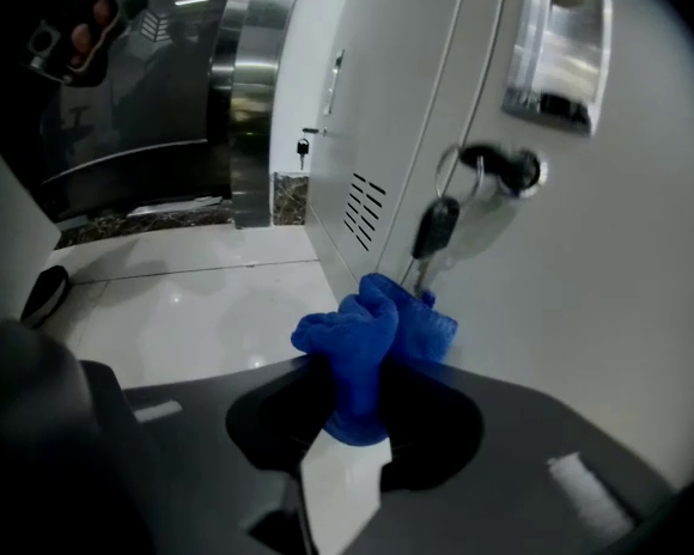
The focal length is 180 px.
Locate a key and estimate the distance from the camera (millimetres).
(433, 227), 60 mm
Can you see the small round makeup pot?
no
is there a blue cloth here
yes
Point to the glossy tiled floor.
(196, 312)
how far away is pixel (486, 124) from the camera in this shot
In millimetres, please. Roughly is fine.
55
